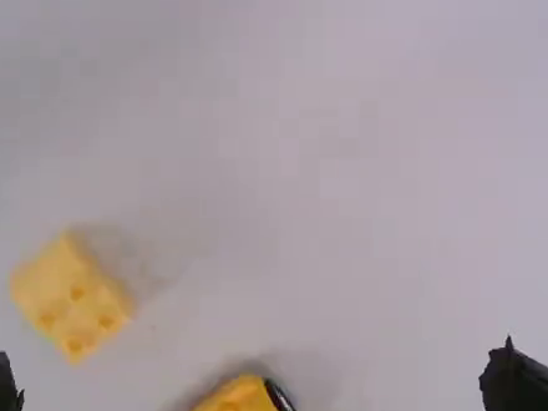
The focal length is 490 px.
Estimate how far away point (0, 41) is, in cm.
20.8
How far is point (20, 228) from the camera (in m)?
0.216
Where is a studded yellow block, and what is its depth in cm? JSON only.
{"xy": [72, 298], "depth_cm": 19.8}
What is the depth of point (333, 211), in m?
0.230
